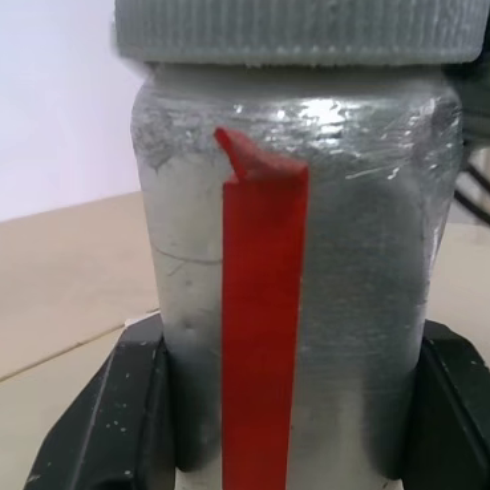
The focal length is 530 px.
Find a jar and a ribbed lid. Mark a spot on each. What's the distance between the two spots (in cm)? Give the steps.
Jar: pixel (296, 311), depth ≈ 6.4 cm
Ribbed lid: pixel (302, 17), depth ≈ 5.6 cm
Offset across the image ≈ 3.2 cm
Depth offset = 6.4 - 5.6 = 0.8 cm
Distance = √(offset across the image² + depth offset²) = √(3.2² + 0.8²) = 3.3 cm
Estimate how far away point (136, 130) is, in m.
0.068
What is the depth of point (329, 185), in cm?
6.0
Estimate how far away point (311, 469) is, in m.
0.075
